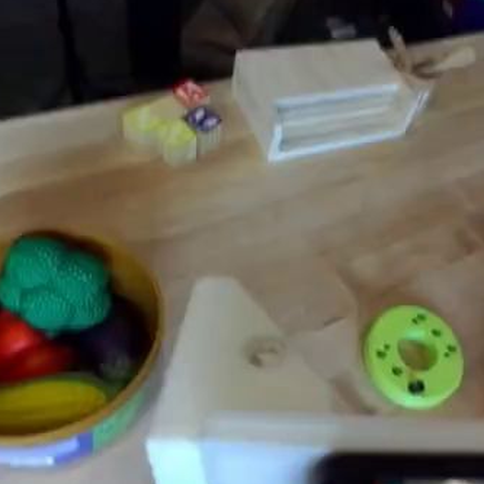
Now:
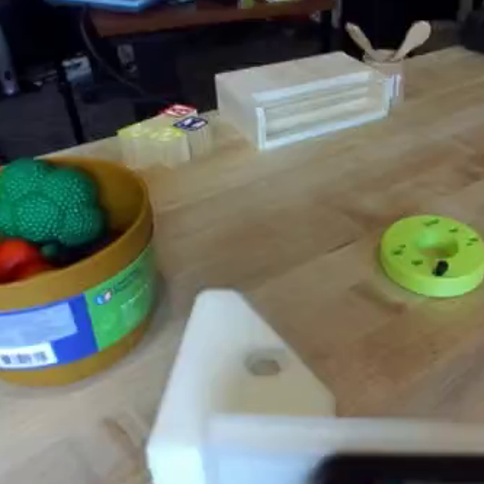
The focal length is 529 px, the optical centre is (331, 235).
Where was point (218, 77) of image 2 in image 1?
[239, 57]
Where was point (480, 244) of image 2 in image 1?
[456, 355]
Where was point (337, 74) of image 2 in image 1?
[365, 83]
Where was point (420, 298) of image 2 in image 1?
[394, 405]
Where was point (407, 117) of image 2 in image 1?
[423, 138]
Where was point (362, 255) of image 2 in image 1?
[348, 334]
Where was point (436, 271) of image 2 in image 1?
[412, 387]
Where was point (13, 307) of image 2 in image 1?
[25, 447]
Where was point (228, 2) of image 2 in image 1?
out of view
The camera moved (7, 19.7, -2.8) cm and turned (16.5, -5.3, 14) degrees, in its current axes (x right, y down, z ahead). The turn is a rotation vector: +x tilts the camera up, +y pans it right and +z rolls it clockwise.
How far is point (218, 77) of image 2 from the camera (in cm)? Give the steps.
Same point in image 1: (239, 57)
Lens distortion: small
Corrected for the turn = (239, 57) rotated by (-16.5, 5.3, -14) degrees = (272, 235)
Shift in y = 235 - 77 = 158 px
Pixels from centre = 235 - 235 = 0 px
Depth = (focal length * move down - pixels from centre * move ahead) / shift = (529 * 19.7 - 0 * (-2.8)) / 158 = (10421.3 - 0) / 158 = 10421.3 / 158 = 66.0 cm
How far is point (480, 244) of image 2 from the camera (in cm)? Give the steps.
Same point in image 1: (456, 355)
Lens distortion: small
Corrected for the turn = (456, 355) rotated by (-16.5, 5.3, -14) degrees = (575, 489)
Shift in y = 489 - 244 = 245 px
Pixels from centre = 489 - 235 = 254 px
Depth = (focal length * move down - pixels from centre * move ahead) / shift = (529 * 19.7 - 254 * (-2.8)) / 245 = (10421.3 - (-711.2)) / 245 = 11132.5 / 245 = 45.4 cm
